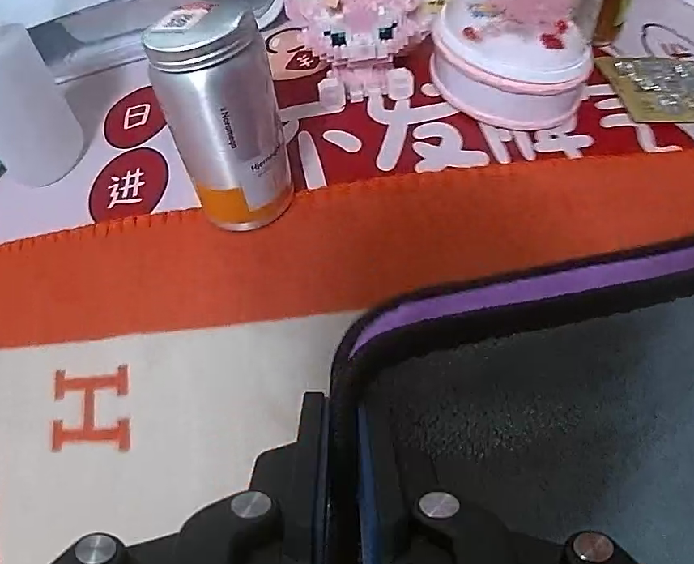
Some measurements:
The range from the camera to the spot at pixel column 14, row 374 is 23 cm.
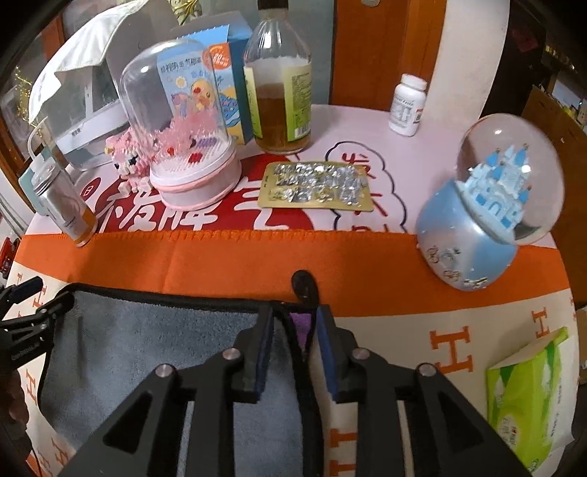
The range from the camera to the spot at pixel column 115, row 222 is 22 cm.
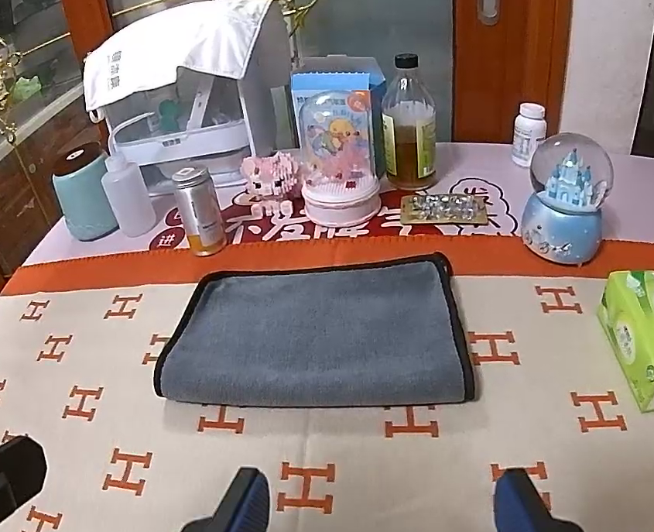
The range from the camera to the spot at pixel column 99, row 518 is 35 cm.
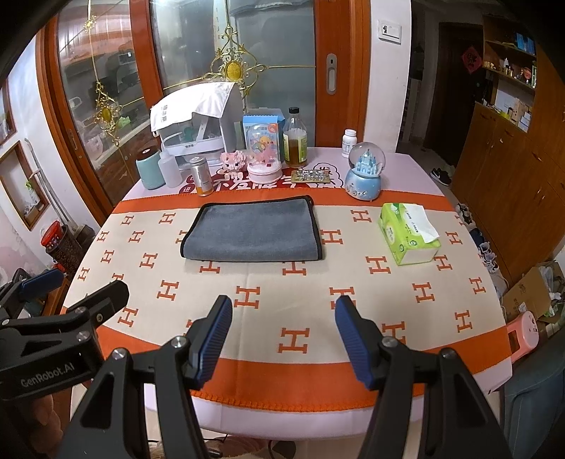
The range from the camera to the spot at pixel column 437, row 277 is 38 cm.
